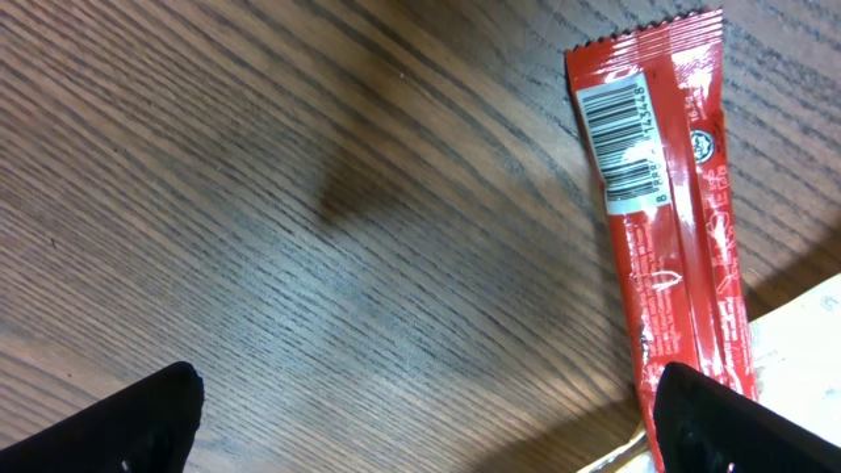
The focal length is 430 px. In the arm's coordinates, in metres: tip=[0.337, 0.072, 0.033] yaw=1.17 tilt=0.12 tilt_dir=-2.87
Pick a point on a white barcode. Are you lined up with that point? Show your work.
White barcode: at (620, 122)
Spot straight below the gripper: (429, 300)
Gap right in the image ≈ 0.046 m
Gap up in the image ≈ 0.055 m
Image right, in the arm's axes = (cos(yaw), sin(yaw)) = (cos(1.17), sin(1.17)) = (0.390, 0.921)
Image up, in the arm's axes = (-sin(yaw), cos(yaw)) = (-0.921, 0.390)
Move = gap right × image right + gap up × image up = 0.046 × (0.390, 0.921) + 0.055 × (-0.921, 0.390) = (-0.033, 0.064) m
Target = tip + move = (0.337, 0.072) + (-0.033, 0.064) = (0.304, 0.136) m
Length of the move = √((-0.033)² + 0.064²) = 0.072 m
Lined up (within 0.02 m)? 0.072 ≥ 0.02, so no
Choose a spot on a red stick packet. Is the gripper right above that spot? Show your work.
Red stick packet: at (644, 72)
Spot straight below the gripper: (429, 300)
Gap right in the image ≈ 0.050 m
Gap up in the image ≈ 0.067 m
Image right, in the arm's axes = (cos(yaw), sin(yaw)) = (cos(1.17), sin(1.17)) = (0.390, 0.921)
Image up, in the arm's axes = (-sin(yaw), cos(yaw)) = (-0.921, 0.390)
Move = gap right × image right + gap up × image up = 0.050 × (0.390, 0.921) + 0.067 × (-0.921, 0.390) = (-0.042, 0.072) m
Target = tip + move = (0.337, 0.072) + (-0.042, 0.072) = (0.295, 0.144) m
Length of the move = √((-0.042)² + 0.072²) = 0.083 m
Lined up (within 0.02 m)? 0.083 ≥ 0.02, so no
